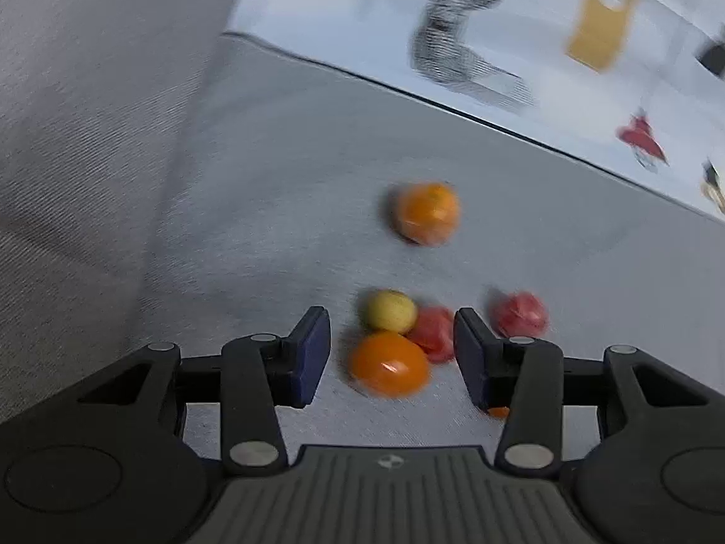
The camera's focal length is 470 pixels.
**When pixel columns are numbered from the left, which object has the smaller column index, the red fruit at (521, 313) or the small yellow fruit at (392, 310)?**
the small yellow fruit

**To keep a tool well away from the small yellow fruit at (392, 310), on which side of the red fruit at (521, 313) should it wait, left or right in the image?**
right

